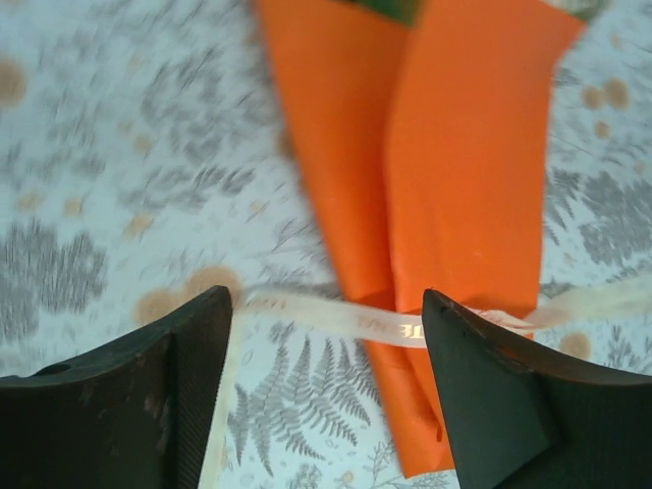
From the camera, how far is point (317, 197)?
[a] 500 millimeters [b] 321 millimeters
[b]
Which object, point (333, 458) or point (569, 464), has more distance to the camera?
[a] point (569, 464) [b] point (333, 458)
[b]
does the camera sit more than 620 millimeters from point (408, 215)
[a] No [b] Yes
[a]
How far is point (57, 199) from where the picture was taken?
[a] 292 millimeters [b] 81 millimeters [c] 153 millimeters
[a]
Camera-to-point (430, 257) range?
[a] 311 millimeters [b] 593 millimeters
[a]
How far away does point (303, 292) sit from the point where this was shot?
[a] 336 millimeters [b] 194 millimeters
[a]
